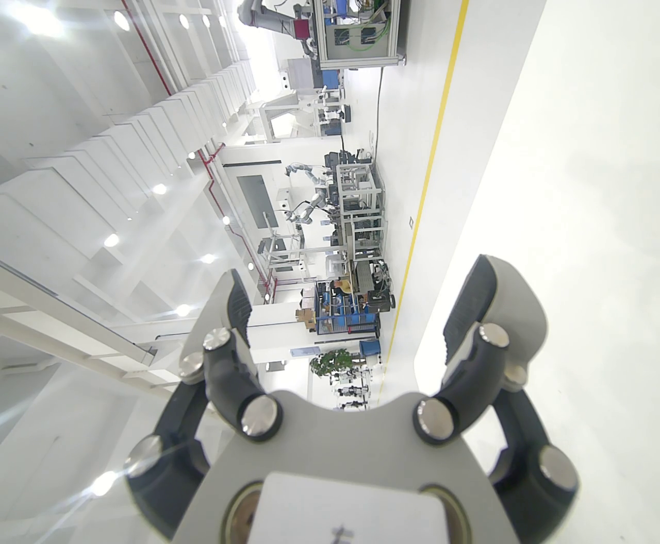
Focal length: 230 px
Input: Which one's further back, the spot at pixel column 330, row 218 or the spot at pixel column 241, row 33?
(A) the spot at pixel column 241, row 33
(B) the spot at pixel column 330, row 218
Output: (A) the spot at pixel column 241, row 33
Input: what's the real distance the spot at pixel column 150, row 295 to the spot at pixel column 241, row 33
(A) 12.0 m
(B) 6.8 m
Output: (B) 6.8 m
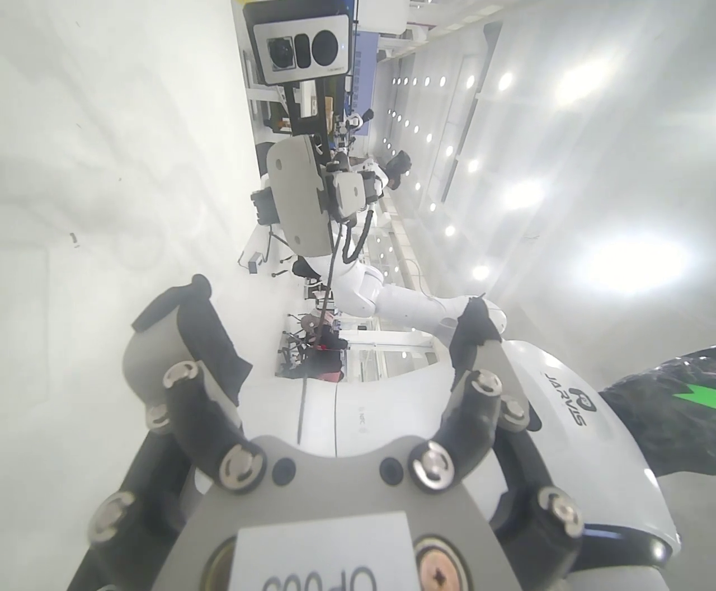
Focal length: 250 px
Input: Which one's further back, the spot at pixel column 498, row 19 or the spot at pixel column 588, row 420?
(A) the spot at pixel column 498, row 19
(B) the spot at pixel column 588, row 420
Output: (A) the spot at pixel column 498, row 19
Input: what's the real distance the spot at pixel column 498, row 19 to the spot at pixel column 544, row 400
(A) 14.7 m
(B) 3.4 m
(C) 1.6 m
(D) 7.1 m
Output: (D) 7.1 m
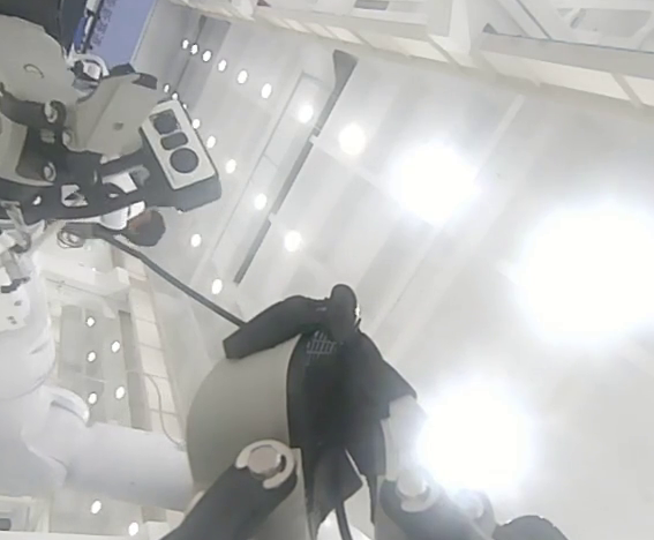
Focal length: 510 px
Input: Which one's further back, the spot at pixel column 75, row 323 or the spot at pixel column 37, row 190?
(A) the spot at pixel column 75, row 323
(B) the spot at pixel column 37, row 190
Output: (A) the spot at pixel column 75, row 323
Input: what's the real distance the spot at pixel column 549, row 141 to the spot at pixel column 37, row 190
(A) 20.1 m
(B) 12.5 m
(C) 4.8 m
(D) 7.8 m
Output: (C) 4.8 m
